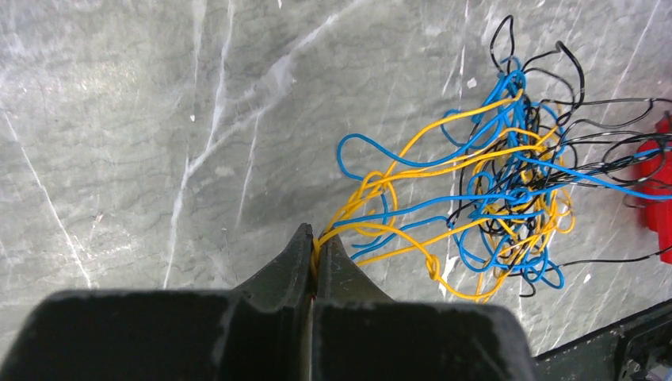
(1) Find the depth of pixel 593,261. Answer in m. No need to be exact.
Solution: It's roughly 0.32 m from the lens.
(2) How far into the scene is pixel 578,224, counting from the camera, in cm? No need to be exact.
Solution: Its depth is about 30 cm.
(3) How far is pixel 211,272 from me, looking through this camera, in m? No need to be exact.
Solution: About 0.18 m.
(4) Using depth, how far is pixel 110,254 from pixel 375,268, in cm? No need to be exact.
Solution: It's about 15 cm.
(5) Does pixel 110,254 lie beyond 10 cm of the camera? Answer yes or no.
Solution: yes
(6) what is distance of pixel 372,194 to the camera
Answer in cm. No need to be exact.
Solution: I'd estimate 20 cm.
